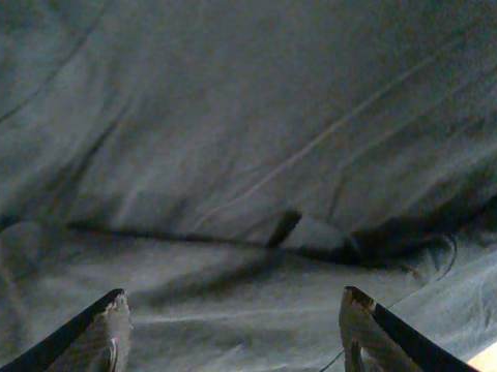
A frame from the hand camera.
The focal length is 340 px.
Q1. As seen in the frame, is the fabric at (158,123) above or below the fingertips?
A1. above

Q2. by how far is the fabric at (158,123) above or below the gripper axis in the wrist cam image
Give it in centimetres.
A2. up by 3.2 cm

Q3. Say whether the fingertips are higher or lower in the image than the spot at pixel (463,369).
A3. higher

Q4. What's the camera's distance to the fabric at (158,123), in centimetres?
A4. approximately 14.7 cm

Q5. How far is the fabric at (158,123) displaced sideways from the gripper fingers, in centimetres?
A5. left by 3.4 cm

